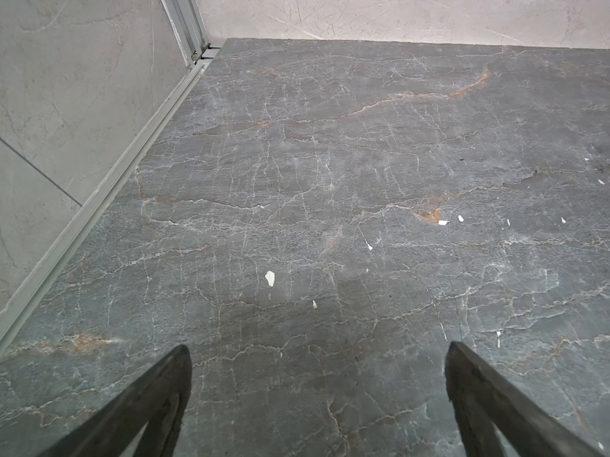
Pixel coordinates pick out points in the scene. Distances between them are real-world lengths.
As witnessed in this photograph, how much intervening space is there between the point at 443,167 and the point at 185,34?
1.307 ft

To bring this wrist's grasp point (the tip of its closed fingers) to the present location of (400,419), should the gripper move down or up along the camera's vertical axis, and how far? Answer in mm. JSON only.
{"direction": "down", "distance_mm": 42}

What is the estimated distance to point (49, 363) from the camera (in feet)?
0.522

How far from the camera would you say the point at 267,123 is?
10.45 inches

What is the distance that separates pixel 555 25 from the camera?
0.987 ft

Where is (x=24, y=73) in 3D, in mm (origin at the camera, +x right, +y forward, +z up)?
(-228, 219, 119)

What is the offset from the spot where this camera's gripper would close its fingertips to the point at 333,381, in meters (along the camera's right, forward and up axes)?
(0.011, 0.045, -0.029)

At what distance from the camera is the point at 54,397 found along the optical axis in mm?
149

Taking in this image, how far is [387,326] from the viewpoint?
6.00 inches

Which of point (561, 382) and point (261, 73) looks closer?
point (561, 382)

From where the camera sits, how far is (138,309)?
0.171 m

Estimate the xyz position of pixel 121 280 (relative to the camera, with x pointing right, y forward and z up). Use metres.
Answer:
(-0.125, 0.183, -0.033)

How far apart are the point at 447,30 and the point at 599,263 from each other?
0.323 meters

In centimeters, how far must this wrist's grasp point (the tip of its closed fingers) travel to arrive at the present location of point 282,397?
5.9

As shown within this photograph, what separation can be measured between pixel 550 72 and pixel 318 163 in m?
0.307

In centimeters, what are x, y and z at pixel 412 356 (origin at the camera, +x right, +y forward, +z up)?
(6.1, 14.3, -6.7)

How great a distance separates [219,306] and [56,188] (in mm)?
209

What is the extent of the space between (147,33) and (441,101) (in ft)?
1.195

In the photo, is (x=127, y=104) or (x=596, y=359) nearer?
(x=596, y=359)

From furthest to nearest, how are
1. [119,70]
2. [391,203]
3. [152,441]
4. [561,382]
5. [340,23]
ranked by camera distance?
[340,23]
[119,70]
[391,203]
[561,382]
[152,441]

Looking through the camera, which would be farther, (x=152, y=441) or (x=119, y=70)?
(x=119, y=70)

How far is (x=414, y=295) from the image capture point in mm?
160

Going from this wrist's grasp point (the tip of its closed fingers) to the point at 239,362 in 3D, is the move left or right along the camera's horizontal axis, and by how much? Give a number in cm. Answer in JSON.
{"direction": "left", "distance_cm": 4.1}

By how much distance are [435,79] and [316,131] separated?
16.4 cm

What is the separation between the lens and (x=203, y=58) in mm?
397

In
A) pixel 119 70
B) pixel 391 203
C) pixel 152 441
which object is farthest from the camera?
pixel 119 70

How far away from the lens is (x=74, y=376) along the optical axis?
0.154m
